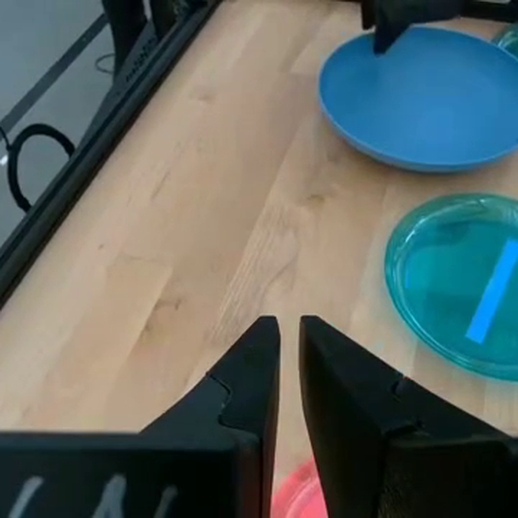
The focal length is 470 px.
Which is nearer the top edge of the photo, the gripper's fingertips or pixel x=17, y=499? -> the gripper's fingertips
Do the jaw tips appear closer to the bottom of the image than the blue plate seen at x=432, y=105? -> yes
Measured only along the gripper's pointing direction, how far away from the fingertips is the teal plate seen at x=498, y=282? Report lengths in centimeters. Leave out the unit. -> 22.3
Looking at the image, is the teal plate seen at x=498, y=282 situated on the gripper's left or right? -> right
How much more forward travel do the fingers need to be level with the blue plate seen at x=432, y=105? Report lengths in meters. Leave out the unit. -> 0.378
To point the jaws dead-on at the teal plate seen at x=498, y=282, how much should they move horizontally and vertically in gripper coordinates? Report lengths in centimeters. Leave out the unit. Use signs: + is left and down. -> [-17.7, 7.5]
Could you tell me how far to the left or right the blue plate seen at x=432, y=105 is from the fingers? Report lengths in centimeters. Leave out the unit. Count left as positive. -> -16.9
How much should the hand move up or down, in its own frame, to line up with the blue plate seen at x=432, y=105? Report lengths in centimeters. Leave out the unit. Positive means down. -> -4.6
